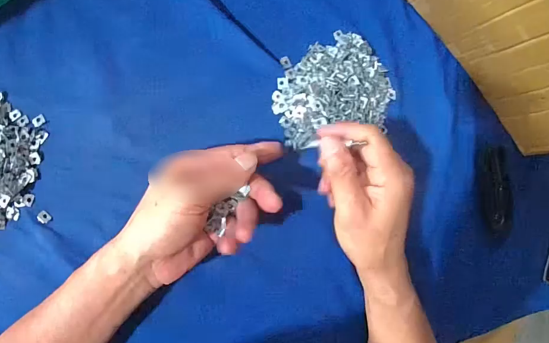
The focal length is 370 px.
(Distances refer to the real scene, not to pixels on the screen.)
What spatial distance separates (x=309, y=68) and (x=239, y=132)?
0.322 feet

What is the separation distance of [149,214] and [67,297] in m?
0.100

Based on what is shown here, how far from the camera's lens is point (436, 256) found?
39.3cm

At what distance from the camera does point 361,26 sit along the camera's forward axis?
1.287 ft

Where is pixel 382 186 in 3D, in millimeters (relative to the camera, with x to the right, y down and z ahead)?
(81, 10, 266)

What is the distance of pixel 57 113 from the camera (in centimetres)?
30.1

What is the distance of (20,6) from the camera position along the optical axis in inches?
11.55

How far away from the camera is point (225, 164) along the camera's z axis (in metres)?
0.279

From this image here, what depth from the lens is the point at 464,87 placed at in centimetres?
42.5

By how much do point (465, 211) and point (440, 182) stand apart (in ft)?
0.173

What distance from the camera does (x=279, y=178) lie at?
0.345 m

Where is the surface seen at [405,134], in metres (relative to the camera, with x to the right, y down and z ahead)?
(0.148, -0.044, 0.393)

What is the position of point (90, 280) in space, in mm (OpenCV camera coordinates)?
(-141, 83, 248)

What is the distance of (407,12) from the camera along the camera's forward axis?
0.411 metres

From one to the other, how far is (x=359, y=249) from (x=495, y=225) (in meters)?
0.270

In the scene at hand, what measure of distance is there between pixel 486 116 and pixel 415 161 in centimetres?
14.7

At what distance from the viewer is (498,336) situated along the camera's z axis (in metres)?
1.276
